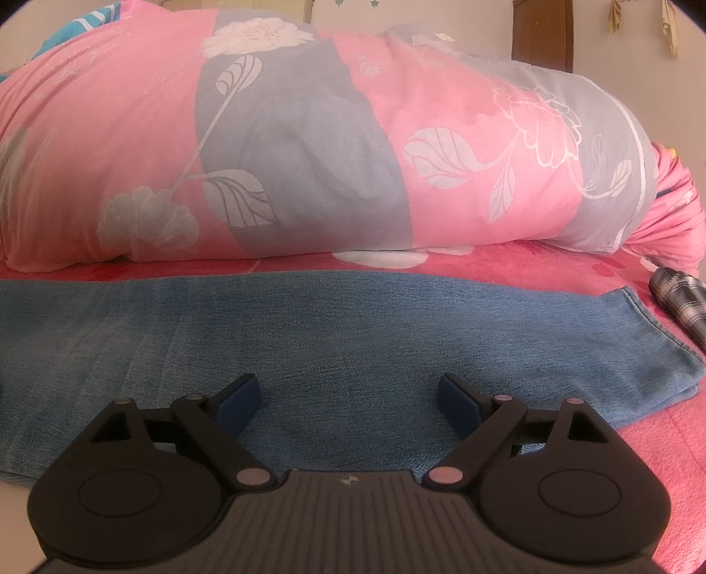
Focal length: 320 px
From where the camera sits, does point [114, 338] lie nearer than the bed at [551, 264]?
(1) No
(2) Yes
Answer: (2) Yes
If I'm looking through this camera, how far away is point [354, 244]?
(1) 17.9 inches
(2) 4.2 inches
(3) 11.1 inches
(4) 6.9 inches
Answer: (3) 11.1 inches
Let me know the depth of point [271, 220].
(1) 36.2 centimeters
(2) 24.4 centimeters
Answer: (2) 24.4 centimeters
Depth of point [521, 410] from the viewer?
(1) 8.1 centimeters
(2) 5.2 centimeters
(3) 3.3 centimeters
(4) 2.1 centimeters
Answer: (1) 8.1 centimeters
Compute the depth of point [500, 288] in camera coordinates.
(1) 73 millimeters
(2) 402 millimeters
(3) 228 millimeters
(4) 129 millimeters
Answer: (3) 228 millimeters
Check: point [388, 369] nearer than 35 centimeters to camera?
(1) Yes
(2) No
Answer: (1) Yes
